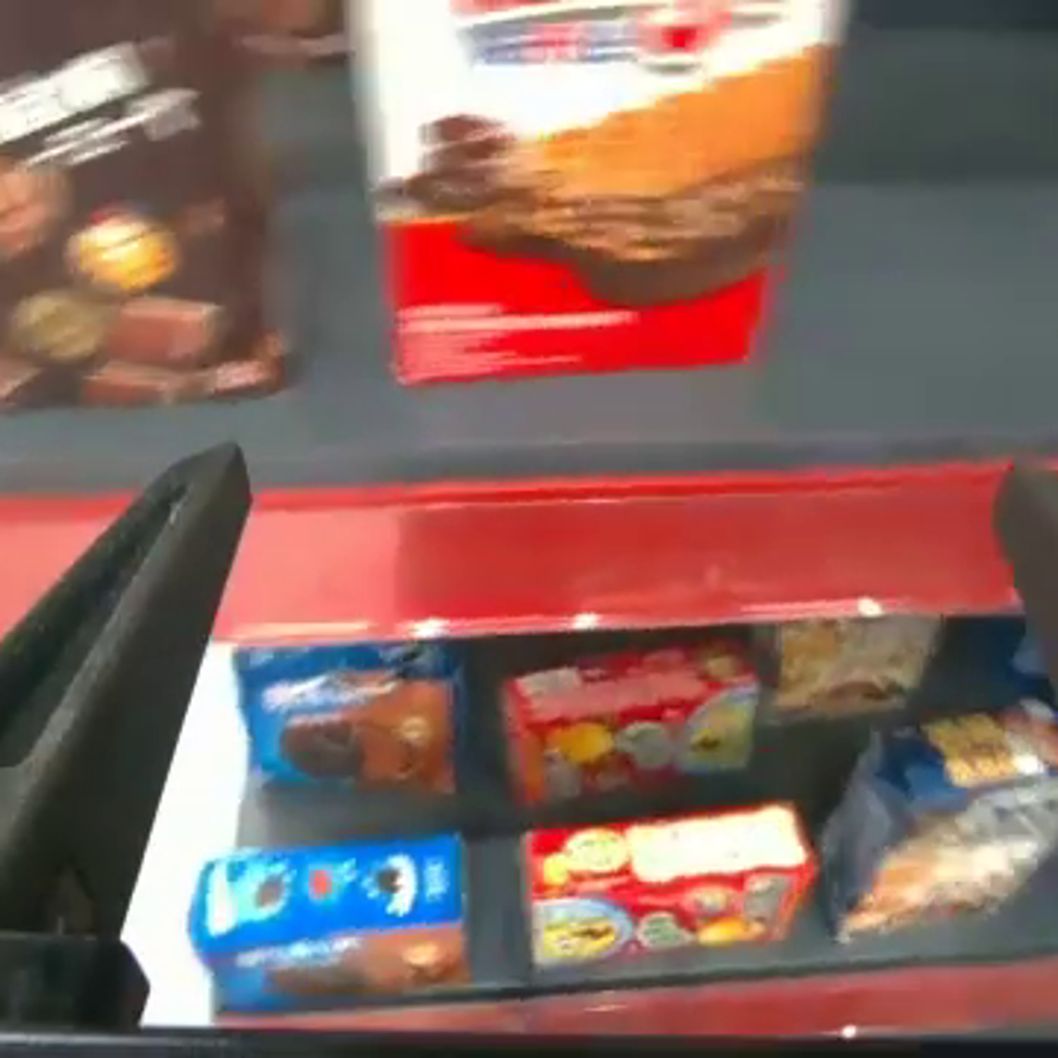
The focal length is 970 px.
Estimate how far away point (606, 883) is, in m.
0.474
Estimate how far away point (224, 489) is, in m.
0.119
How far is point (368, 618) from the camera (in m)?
0.237
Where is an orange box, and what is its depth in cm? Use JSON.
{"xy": [692, 880], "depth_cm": 47.9}
